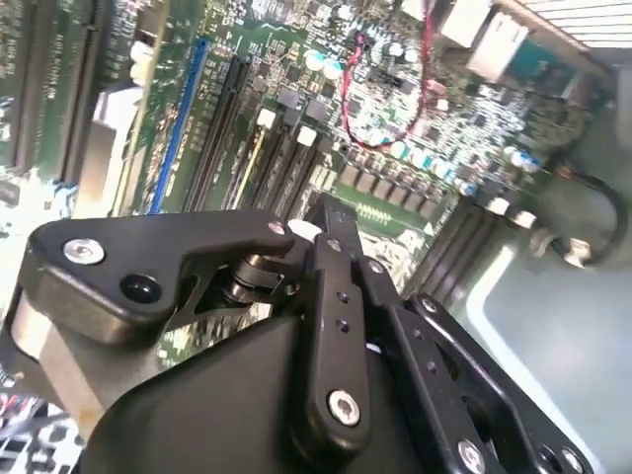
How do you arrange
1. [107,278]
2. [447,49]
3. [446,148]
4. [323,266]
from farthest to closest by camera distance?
[446,148]
[447,49]
[323,266]
[107,278]

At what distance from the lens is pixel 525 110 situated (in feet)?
0.69

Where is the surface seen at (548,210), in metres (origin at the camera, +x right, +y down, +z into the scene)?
(0.137, -0.015, 0.227)

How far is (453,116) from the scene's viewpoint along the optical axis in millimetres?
206

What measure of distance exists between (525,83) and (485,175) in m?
0.05

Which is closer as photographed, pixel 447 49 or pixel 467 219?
pixel 447 49

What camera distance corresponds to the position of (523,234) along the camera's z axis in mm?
239

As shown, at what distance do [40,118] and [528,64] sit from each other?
0.778ft

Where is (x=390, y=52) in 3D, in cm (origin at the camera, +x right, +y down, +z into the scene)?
(3.4, -8.4, 17.8)

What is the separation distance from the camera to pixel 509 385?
97 millimetres

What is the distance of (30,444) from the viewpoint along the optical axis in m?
0.28

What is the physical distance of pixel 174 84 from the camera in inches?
5.81

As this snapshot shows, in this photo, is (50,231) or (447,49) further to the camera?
(447,49)

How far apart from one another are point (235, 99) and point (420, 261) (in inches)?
5.69

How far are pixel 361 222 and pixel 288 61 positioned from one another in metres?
0.10

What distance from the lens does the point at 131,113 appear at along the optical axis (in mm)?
125

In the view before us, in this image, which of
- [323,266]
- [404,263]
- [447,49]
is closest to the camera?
[323,266]

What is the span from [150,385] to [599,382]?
19.9 centimetres

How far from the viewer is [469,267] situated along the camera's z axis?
0.25 m

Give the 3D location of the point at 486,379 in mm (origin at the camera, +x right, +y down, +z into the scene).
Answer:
(42, 35, 96)

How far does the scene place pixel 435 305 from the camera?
0.12 metres

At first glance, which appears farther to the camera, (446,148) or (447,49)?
(446,148)

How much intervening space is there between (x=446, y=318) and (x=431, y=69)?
135mm
